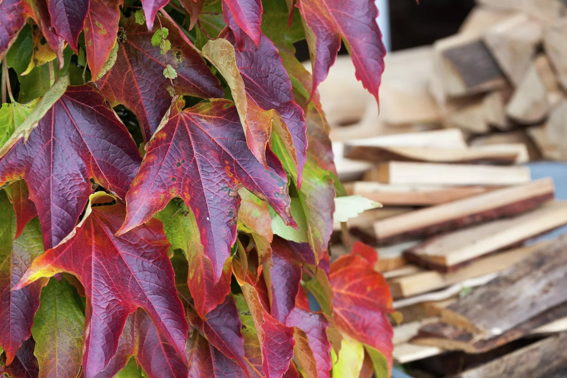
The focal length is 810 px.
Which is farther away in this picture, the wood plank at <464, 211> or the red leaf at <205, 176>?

It would be the wood plank.

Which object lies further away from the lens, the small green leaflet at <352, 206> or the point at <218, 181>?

My answer is the small green leaflet at <352, 206>.

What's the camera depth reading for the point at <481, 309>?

It's 39.8 in away.

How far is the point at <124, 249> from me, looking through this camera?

19.6 in from the camera.

